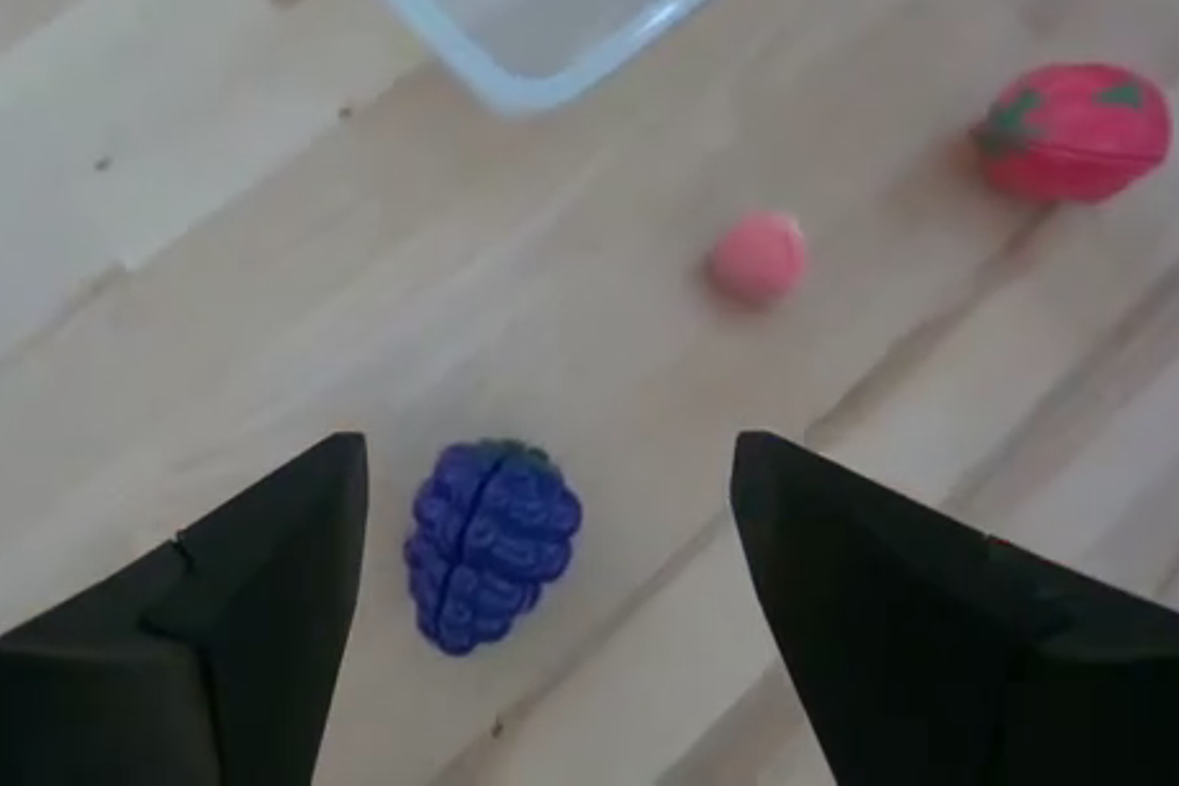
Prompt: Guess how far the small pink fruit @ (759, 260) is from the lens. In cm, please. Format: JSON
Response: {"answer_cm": 27.4}

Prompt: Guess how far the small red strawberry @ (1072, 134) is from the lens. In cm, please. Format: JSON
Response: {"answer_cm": 27.3}

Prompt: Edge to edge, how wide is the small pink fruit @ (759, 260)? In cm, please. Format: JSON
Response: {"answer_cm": 3.1}

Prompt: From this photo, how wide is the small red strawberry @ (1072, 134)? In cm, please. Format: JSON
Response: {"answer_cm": 4.5}

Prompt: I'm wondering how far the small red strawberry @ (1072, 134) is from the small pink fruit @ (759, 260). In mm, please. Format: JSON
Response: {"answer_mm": 113}

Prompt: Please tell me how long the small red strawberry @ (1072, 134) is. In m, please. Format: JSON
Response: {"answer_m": 0.063}

